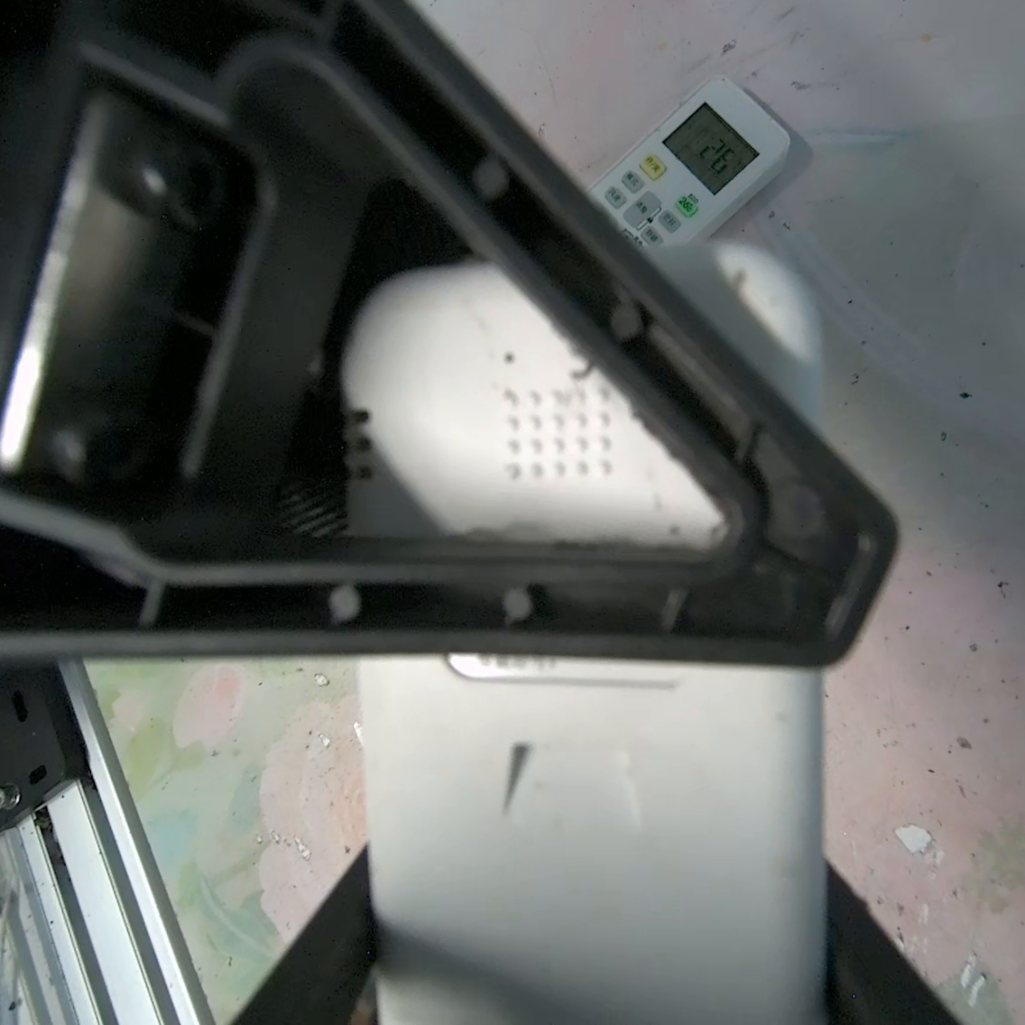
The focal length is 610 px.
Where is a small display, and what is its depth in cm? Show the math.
Location: (706, 143)
Opposite edges: (685, 121), (736, 174)
Apparent size = sqrt((736 - 685)^2 + (174 - 121)^2) = 74 px
Physical size: about 3.6 cm
Distance = focal length * physical size / apparent size = 610 * 3.6 / 74 = 29.7 cm
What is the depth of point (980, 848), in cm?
23.7
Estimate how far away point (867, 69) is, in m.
0.297
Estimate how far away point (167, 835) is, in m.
0.301
